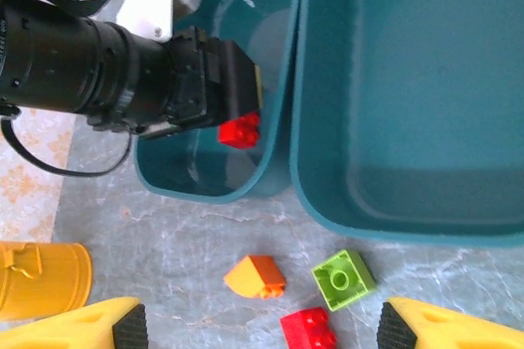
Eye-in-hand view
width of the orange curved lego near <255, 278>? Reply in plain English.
The width of the orange curved lego near <255, 278> is 3.2 cm.
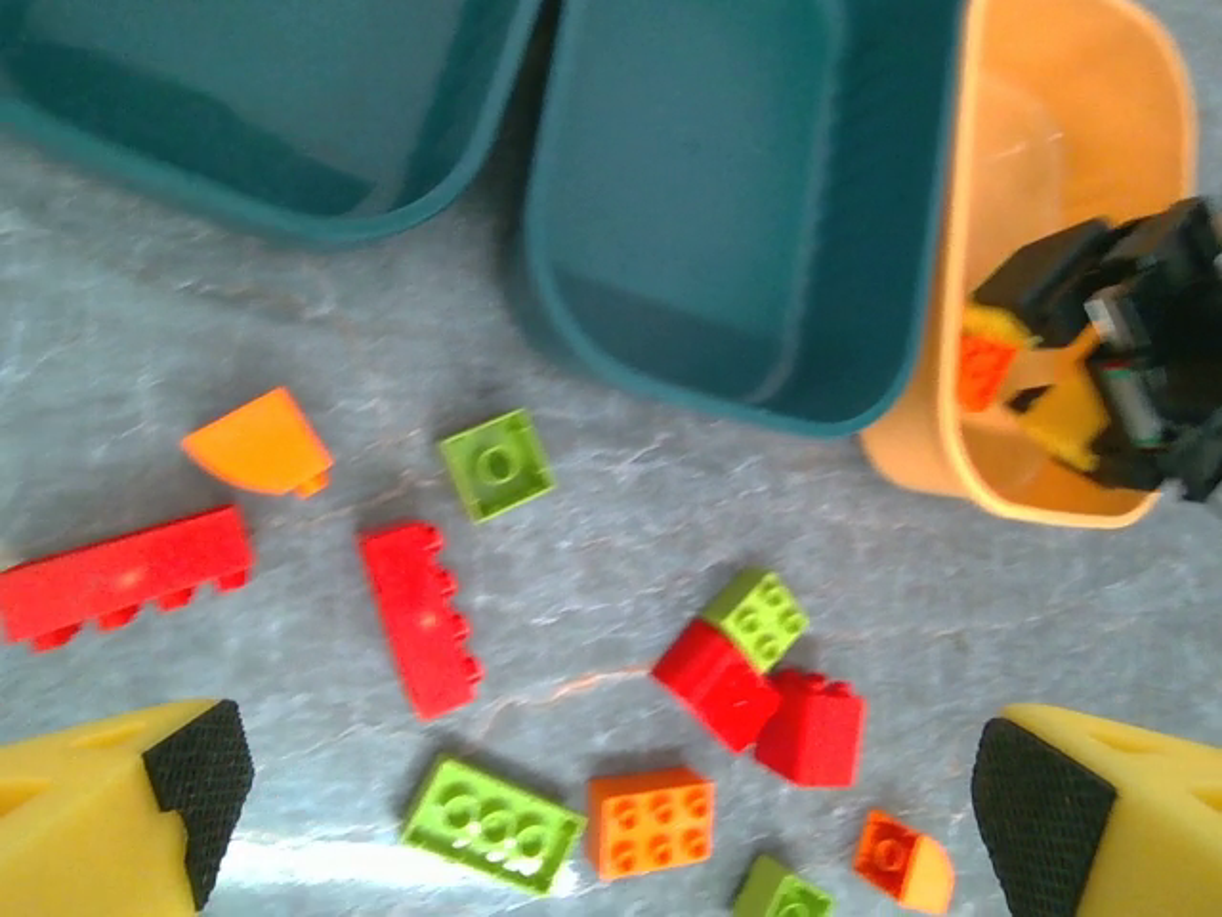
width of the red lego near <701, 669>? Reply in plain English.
The width of the red lego near <701, 669> is 3.1 cm.
